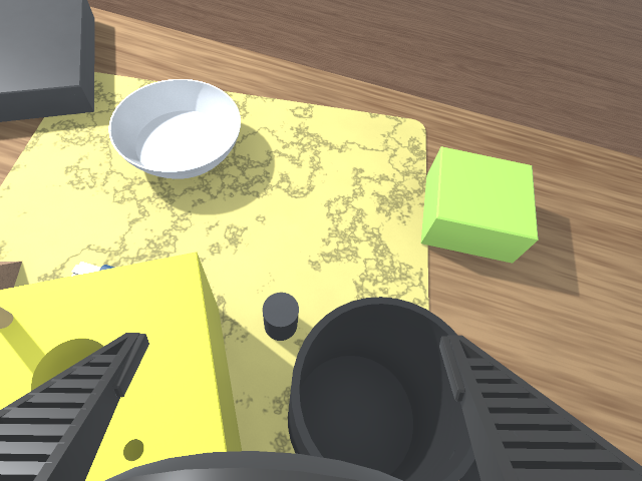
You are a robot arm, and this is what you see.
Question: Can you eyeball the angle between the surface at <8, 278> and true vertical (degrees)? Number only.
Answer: 0

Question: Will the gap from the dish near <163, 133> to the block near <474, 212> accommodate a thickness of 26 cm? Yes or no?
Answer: no

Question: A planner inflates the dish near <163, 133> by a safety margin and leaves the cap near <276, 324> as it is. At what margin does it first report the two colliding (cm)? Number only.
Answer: 10

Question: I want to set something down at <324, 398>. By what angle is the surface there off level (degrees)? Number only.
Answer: 0

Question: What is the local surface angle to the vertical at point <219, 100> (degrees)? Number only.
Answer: 24

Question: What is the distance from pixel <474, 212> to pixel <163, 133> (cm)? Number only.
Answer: 23

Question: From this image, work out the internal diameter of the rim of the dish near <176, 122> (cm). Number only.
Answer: 9

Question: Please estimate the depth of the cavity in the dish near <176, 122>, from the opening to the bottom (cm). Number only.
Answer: 2

